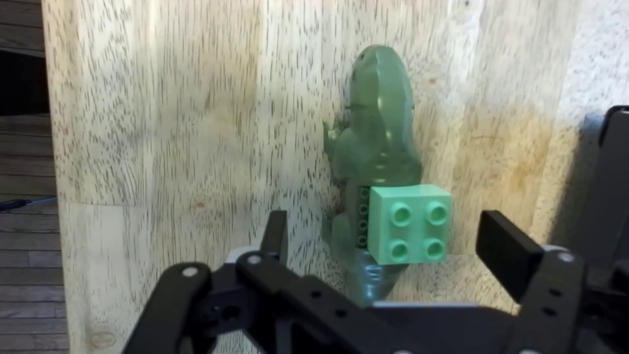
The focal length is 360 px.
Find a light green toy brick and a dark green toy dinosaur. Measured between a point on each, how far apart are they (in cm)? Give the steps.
Light green toy brick: at (413, 225), depth ≈ 15.5 cm
Dark green toy dinosaur: at (383, 127), depth ≈ 16.6 cm
Offset in the image plane ≈ 4.5 cm
Depth offset = 16.6 - 15.5 = 1.1 cm
Total distance = sqrt(offset in the image plane^2 + depth offset^2) = sqrt(4.5^2 + 1.1^2) = 4.6 cm
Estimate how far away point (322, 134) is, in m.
0.214
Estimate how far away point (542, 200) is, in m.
0.248
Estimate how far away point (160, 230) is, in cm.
21.2
